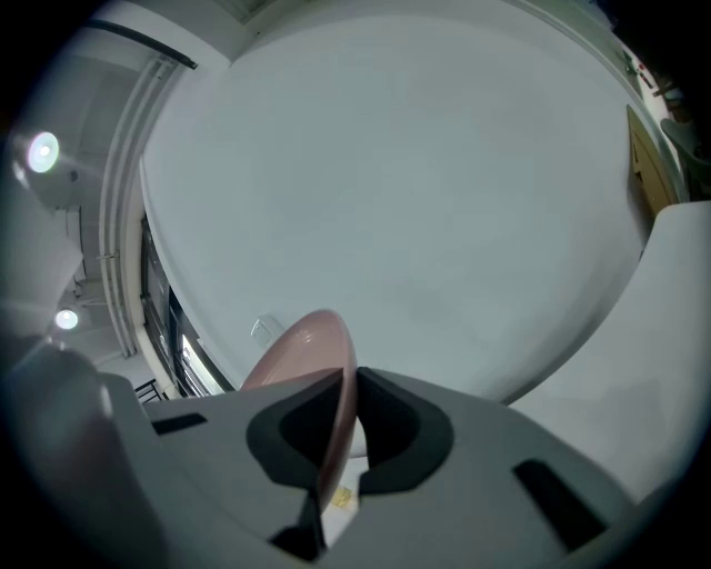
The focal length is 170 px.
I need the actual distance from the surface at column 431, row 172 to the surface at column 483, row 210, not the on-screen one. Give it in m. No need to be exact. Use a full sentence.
The 3D distance between the surface at column 431, row 172 and the surface at column 483, row 210 comes to 0.13 m.
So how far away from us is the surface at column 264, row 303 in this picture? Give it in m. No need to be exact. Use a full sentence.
The surface at column 264, row 303 appears at a camera distance of 0.45 m.
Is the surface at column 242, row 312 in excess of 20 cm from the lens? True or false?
true
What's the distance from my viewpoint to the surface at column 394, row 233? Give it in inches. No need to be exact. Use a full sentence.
In camera coordinates, the surface at column 394, row 233 has a depth of 13 in.
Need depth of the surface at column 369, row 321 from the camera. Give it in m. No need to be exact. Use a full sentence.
The surface at column 369, row 321 has a depth from the camera of 0.37 m.
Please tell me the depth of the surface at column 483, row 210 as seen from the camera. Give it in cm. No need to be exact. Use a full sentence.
The estimated depth of the surface at column 483, row 210 from the camera is 27 cm.
